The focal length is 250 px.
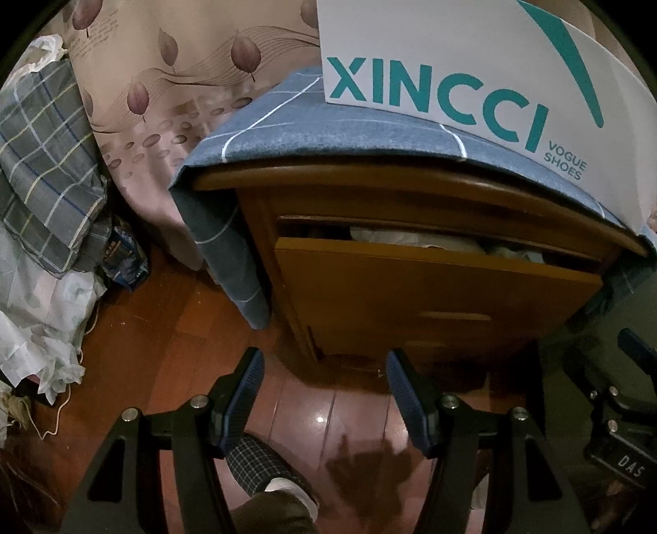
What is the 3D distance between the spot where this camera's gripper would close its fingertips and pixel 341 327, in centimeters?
21.1

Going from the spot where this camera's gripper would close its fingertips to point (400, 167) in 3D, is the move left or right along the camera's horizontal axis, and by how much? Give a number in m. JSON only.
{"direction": "right", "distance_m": 0.043}

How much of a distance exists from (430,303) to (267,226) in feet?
0.595

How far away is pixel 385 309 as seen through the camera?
0.273 meters

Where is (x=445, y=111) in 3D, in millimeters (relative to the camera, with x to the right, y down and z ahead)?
(83, -117, 129)

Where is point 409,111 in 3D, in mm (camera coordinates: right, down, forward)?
(61, -123, 144)

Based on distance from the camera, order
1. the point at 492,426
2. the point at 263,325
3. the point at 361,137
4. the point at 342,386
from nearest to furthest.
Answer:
the point at 492,426 → the point at 361,137 → the point at 263,325 → the point at 342,386

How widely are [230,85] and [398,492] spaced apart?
2.844ft

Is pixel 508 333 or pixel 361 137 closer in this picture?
pixel 361 137

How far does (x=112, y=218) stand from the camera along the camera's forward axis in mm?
554

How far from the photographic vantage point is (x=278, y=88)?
8.86 inches

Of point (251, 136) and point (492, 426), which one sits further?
point (251, 136)

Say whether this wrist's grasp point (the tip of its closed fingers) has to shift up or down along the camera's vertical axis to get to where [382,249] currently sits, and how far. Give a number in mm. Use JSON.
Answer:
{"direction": "up", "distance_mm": 62}

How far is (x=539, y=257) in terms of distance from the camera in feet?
0.815

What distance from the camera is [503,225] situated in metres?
0.173

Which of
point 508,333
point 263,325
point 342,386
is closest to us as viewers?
point 508,333

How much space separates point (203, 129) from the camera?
15.79 inches

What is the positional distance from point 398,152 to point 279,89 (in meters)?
0.211

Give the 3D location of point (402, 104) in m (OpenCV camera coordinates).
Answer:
(0.056, -0.128, 0.142)

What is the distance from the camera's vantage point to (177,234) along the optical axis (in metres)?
0.538

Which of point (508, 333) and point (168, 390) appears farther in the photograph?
point (168, 390)

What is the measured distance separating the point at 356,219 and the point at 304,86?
18.2cm

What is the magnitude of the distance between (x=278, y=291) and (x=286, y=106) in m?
0.217

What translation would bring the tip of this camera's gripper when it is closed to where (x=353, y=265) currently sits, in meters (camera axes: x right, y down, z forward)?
(0.025, -0.049, 0.083)

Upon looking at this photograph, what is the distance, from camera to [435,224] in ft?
0.629

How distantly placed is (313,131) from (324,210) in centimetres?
8.6

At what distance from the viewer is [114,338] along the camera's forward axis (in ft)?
1.962
